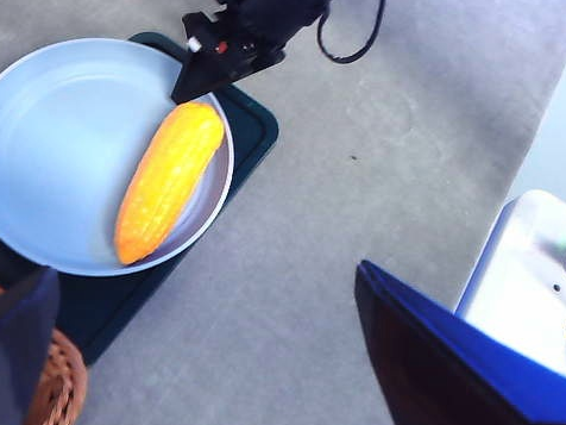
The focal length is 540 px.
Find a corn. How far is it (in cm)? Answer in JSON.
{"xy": [188, 138], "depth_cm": 42.0}
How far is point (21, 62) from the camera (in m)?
0.450
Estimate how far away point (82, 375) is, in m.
0.325
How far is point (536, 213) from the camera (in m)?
0.481
